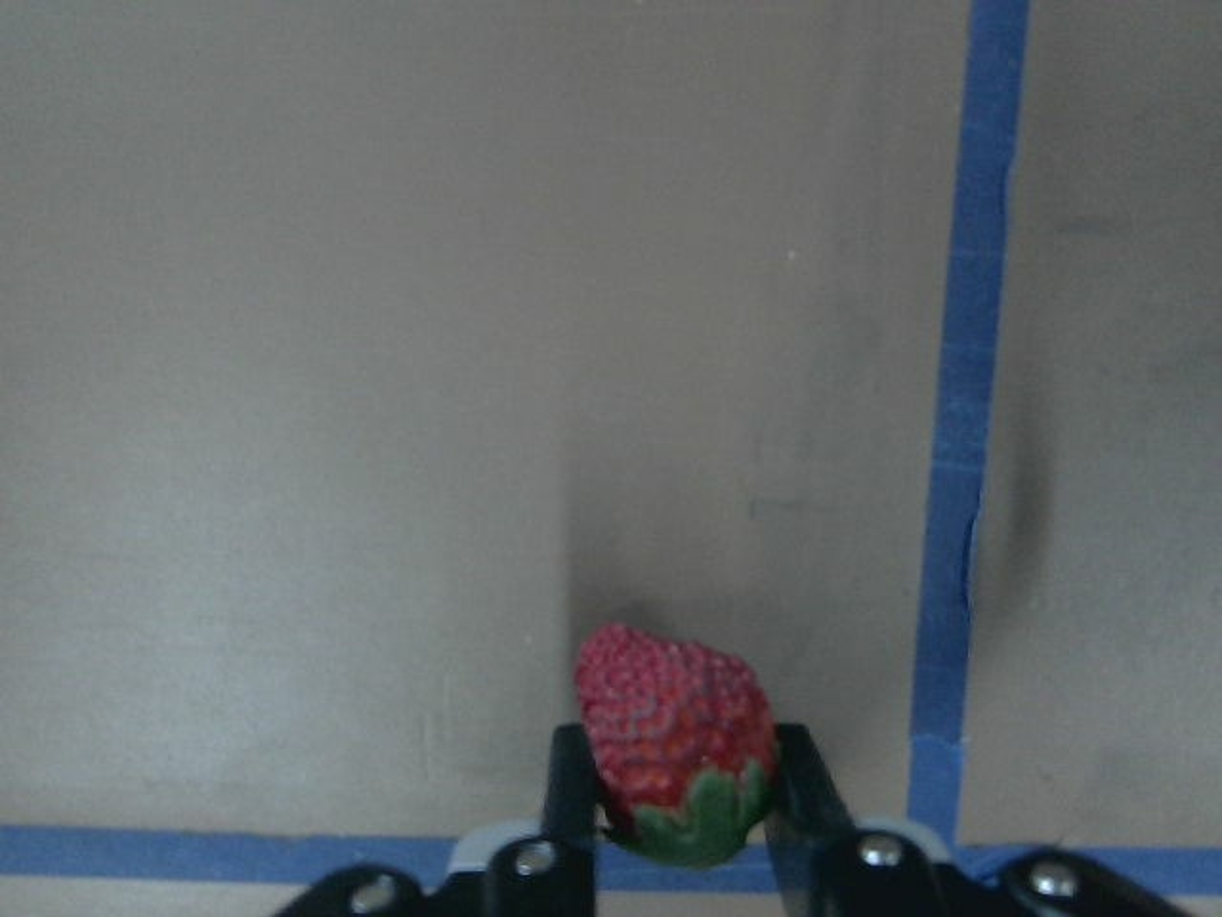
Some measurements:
[request] Tell me how wide the red strawberry is.
1: 0.8cm 2: 1.5cm 3: 2.9cm
[reply] 3: 2.9cm
[request] How far is the red strawberry from where the picture was taken?
1: 6.2cm 2: 13.4cm
[reply] 2: 13.4cm
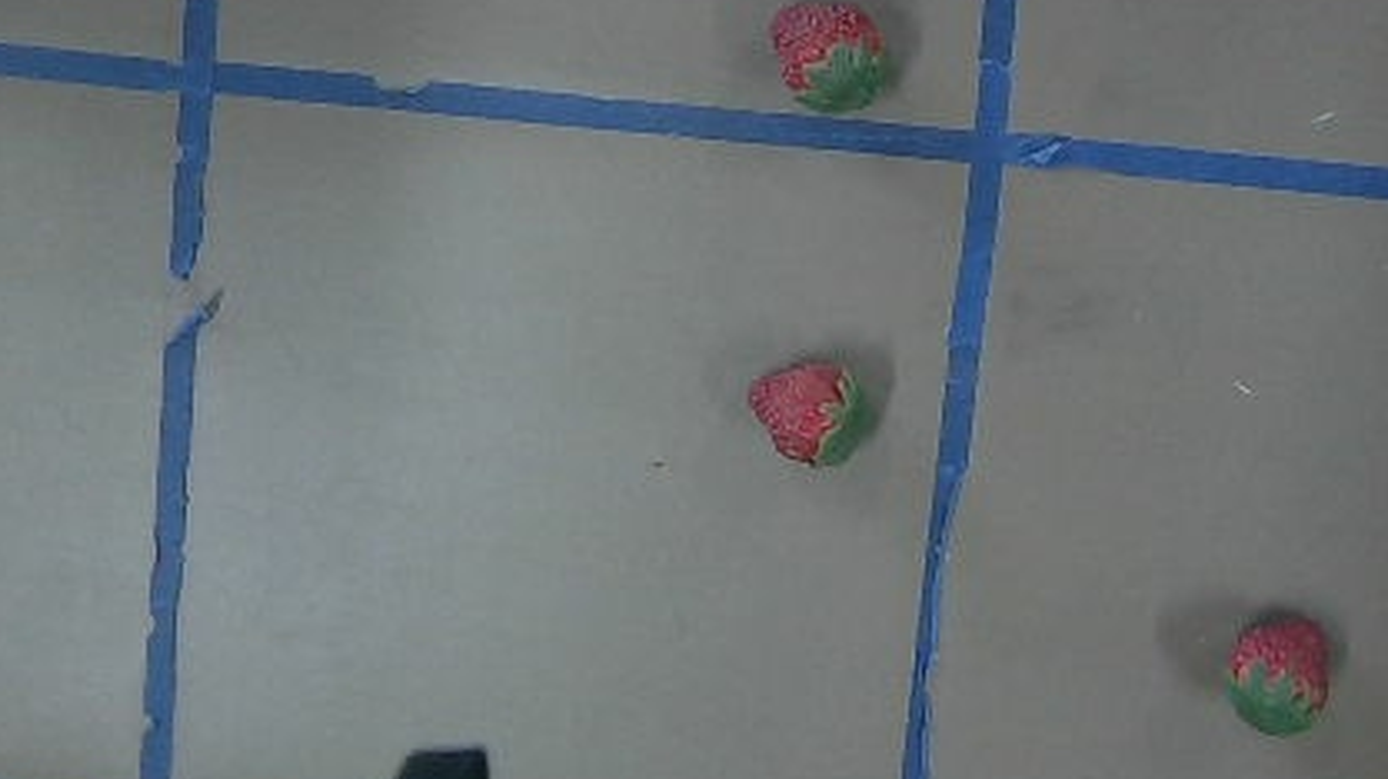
[request] How far is the red strawberry near (827,48) from where the picture was taken?
1: 44.3cm 2: 83.5cm
[reply] 1: 44.3cm
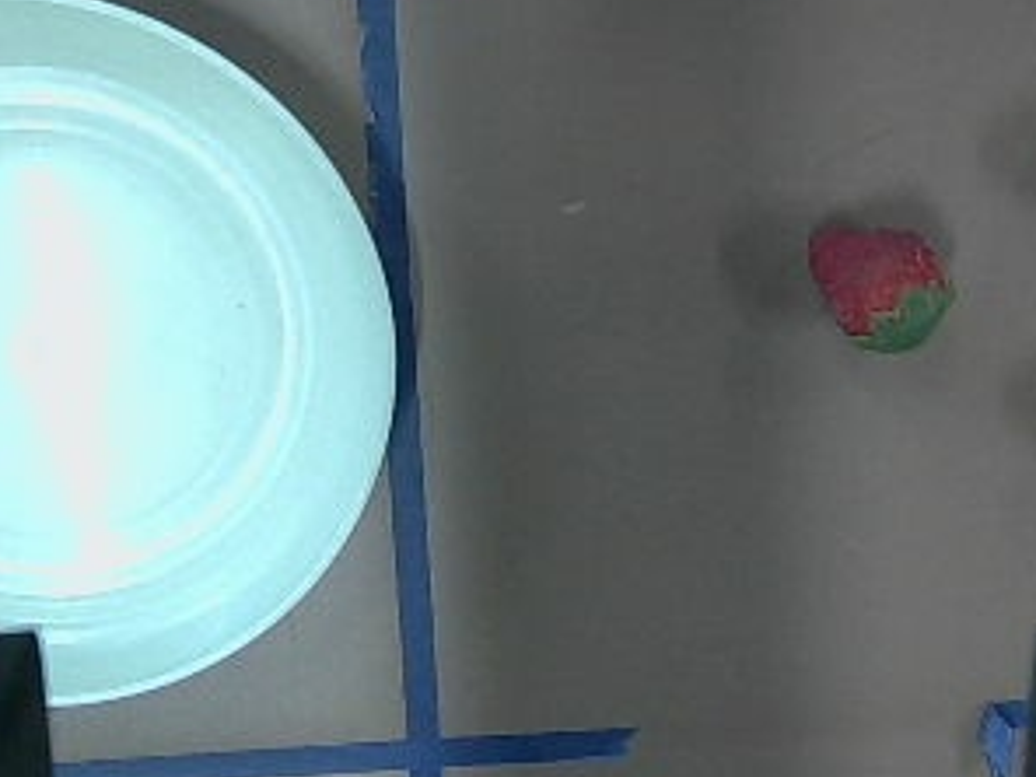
[request] How far is the plate near (19,341) from where the picture was taken?
1: 89.7cm 2: 355.3cm 3: 45.0cm 4: 178.5cm
[reply] 3: 45.0cm
